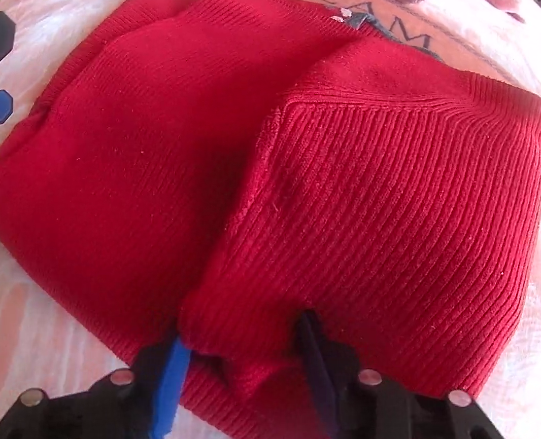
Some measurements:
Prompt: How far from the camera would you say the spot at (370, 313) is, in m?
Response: The distance between the lens and the spot at (370, 313) is 0.101 m.

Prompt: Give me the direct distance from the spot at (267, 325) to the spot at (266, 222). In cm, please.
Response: The Euclidean distance from the spot at (267, 325) to the spot at (266, 222) measures 3.5 cm.

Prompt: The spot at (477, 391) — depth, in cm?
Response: The spot at (477, 391) is at a depth of 8.4 cm.

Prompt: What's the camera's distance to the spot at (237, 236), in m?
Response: Seen from the camera, the spot at (237, 236) lies at a depth of 0.105 m.

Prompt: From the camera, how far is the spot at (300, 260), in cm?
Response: Along the camera's viewing axis, the spot at (300, 260) is 10.5 cm out.

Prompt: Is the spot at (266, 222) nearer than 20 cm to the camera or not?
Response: yes

